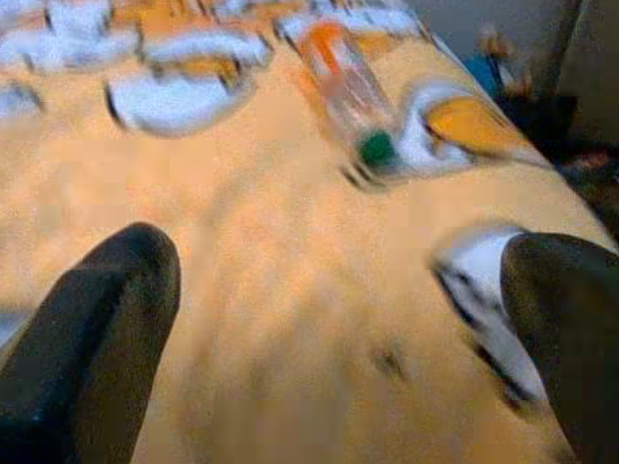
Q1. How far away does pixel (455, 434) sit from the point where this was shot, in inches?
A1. 14.2 in

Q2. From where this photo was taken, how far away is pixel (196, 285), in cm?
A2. 33.7 cm

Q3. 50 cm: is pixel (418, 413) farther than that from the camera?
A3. no

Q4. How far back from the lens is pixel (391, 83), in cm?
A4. 52.5 cm

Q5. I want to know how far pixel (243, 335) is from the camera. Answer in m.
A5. 0.331 m

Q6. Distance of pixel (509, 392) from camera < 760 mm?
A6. yes

